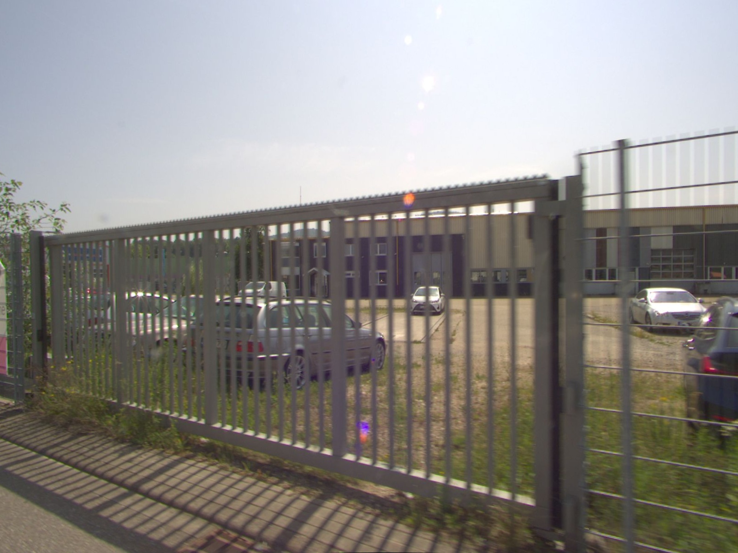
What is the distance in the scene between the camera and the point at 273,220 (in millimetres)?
3747

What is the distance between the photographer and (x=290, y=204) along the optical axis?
3503mm

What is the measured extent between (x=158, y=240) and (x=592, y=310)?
13.3ft

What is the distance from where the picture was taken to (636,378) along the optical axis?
8.04 m

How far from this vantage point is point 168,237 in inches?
179

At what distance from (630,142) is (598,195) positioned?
259 millimetres

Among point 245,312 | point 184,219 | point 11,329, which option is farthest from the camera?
point 11,329

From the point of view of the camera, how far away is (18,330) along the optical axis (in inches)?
227

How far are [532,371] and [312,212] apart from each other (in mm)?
6975

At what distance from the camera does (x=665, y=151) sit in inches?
79.4

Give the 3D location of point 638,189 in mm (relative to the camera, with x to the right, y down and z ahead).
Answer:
(1235, -383, 2049)

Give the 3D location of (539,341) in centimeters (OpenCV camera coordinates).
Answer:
(99, 36, 258)

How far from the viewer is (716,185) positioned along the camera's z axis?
189 cm

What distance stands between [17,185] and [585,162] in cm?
858

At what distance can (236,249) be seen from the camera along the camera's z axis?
4.06m

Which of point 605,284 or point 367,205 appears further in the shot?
point 367,205

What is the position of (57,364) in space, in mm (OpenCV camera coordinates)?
(-3802, 1041, 5640)

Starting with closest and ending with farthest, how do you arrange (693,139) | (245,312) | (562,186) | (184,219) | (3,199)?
1. (693,139)
2. (562,186)
3. (245,312)
4. (184,219)
5. (3,199)

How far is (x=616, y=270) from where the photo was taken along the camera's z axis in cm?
213

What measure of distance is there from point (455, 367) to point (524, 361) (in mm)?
2129

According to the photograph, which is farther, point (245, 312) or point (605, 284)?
point (245, 312)

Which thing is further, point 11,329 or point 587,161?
point 11,329

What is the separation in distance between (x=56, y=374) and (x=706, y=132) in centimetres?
657
